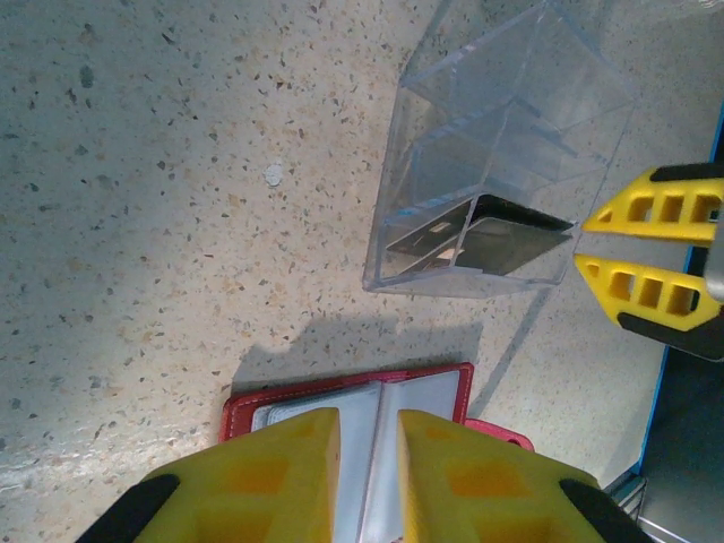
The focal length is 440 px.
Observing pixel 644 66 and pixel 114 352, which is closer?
pixel 114 352

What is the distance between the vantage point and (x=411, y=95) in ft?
0.665

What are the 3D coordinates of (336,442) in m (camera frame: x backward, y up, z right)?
(-0.084, -0.033, -0.005)

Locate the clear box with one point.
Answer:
(498, 158)

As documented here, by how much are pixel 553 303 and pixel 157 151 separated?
306mm

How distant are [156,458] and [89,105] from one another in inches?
4.60

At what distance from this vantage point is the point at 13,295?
11.9cm

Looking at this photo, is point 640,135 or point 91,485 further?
point 640,135

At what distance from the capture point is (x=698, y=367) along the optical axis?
25.12 inches

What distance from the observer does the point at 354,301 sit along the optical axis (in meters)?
0.203

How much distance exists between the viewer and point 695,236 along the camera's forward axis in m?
0.153

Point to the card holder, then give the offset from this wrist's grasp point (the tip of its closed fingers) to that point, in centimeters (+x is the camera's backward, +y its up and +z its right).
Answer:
(343, 395), offset (-10.0, -2.0, -0.9)

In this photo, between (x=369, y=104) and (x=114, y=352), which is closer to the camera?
(x=114, y=352)

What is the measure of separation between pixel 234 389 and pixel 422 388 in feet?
0.347

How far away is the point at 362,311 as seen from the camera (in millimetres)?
208

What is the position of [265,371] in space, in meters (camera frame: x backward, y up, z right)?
(-0.177, -0.041, -0.039)

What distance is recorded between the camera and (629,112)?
374 mm

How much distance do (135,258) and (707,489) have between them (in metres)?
0.812

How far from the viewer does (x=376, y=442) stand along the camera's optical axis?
0.690 feet
